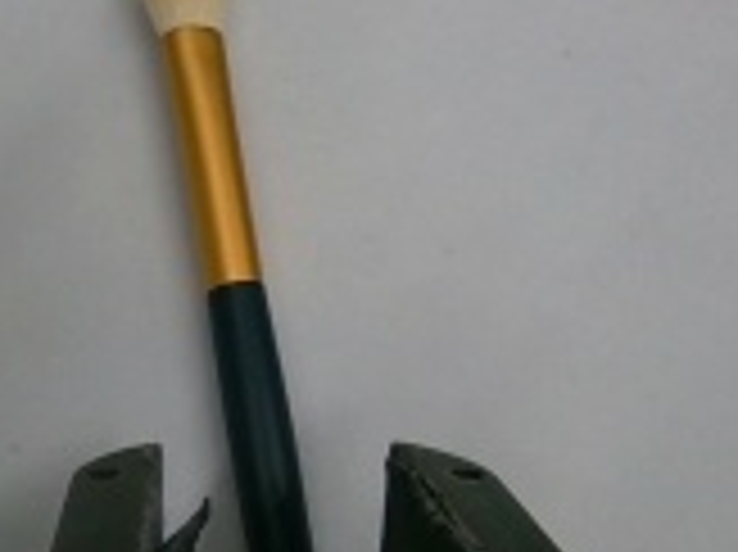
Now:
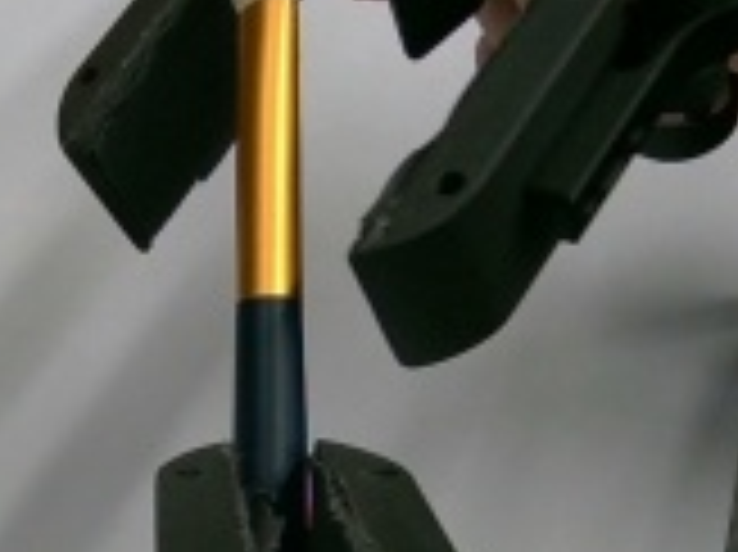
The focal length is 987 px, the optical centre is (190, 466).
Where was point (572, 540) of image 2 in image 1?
out of view
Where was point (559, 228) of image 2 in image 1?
moved
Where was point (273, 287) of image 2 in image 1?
moved
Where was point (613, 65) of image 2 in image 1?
moved
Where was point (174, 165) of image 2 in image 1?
moved
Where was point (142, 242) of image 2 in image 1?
moved
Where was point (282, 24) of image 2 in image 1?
moved
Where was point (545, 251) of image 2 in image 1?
moved
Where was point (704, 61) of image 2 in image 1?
moved
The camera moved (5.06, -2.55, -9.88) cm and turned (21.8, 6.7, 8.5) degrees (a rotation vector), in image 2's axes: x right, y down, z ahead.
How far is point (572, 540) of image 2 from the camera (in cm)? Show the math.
In image 1: out of view, so can't triangulate
Estimated depth ~ 27.3 cm
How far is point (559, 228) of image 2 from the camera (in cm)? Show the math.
In image 1: it moved, so can't triangulate
Estimated depth ~ 11.6 cm
